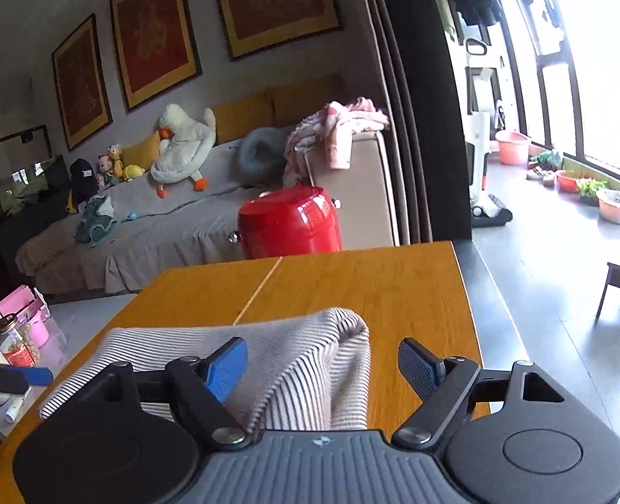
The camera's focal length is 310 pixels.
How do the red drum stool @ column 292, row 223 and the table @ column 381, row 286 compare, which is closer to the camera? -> table
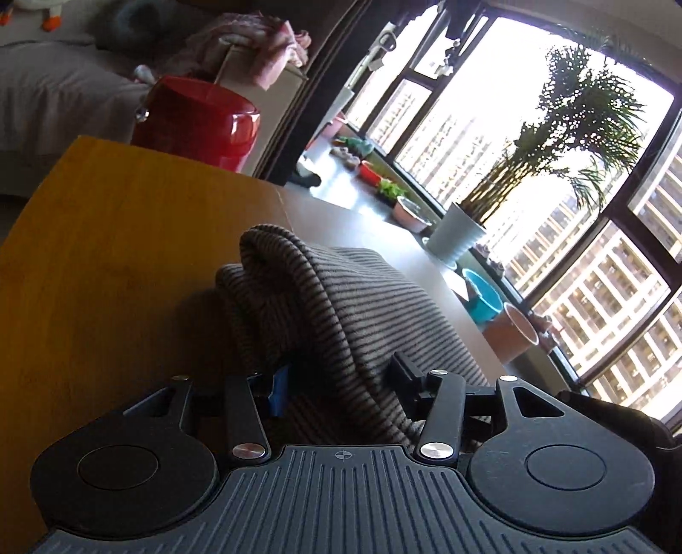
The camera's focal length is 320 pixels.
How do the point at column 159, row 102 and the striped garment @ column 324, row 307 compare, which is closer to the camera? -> striped garment @ column 324, row 307
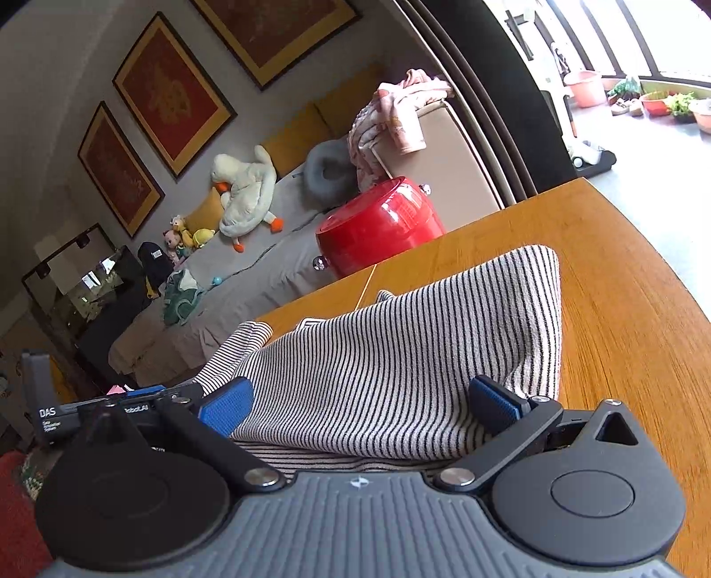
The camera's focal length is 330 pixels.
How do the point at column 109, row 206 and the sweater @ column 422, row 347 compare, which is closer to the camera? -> sweater @ column 422, row 347
